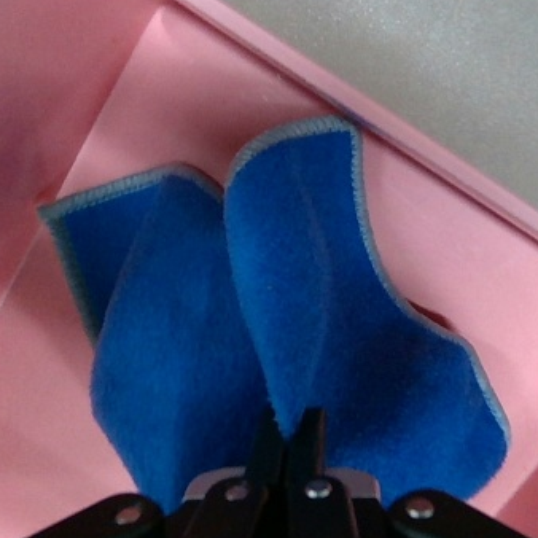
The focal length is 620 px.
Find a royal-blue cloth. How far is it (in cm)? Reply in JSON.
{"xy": [258, 300], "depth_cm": 14.6}
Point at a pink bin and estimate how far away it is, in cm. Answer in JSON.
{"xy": [61, 64], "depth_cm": 17.5}
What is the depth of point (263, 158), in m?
0.160
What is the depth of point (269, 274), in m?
0.148
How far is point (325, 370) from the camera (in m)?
0.157
